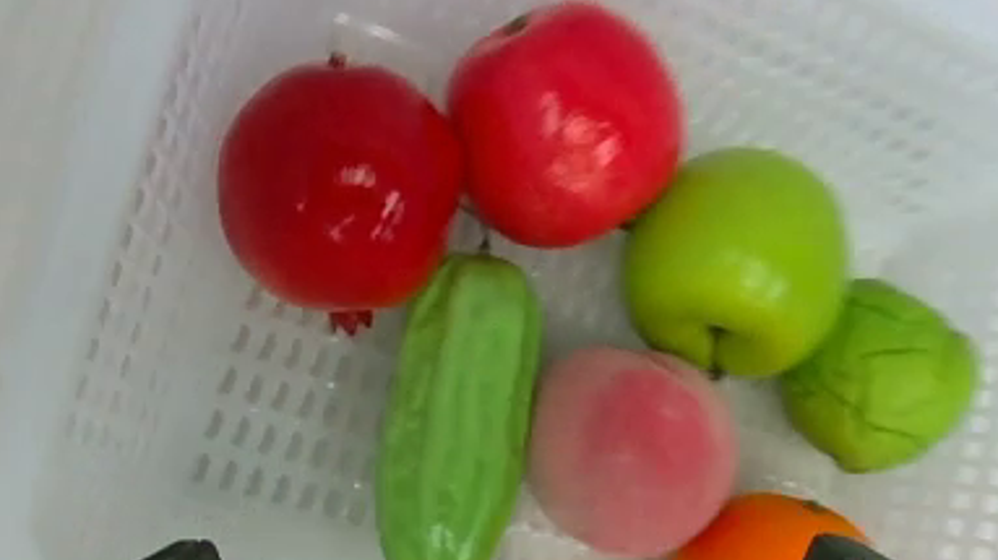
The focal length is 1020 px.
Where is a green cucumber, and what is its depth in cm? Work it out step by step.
Pixel: (454, 433)
Endpoints: (382, 427), (524, 461)
Size in pixels = √((524 - 382)² + (461 - 427)²) = 146 px
Actual size ≈ 4.7 cm
Depth = focal length · actual size / size in pixels = 1020 · 4.7 / 146 = 32.8 cm
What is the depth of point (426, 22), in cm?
37.1
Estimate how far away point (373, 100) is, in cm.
29.7
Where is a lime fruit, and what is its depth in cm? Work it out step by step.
Pixel: (882, 373)
Endpoints: (830, 453), (937, 310)
Size in pixels = √((937 - 830)² + (453 - 310)²) = 179 px
Actual size ≈ 6.4 cm
Depth = focal length · actual size / size in pixels = 1020 · 6.4 / 179 = 36.5 cm
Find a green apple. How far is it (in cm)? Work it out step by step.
Pixel: (736, 261)
Endpoints: (736, 147), (736, 376)
Size in pixels = 376 - 147 = 229 px
Actual size ≈ 7.9 cm
Depth = focal length · actual size / size in pixels = 1020 · 7.9 / 229 = 35.2 cm
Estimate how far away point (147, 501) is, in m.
0.341
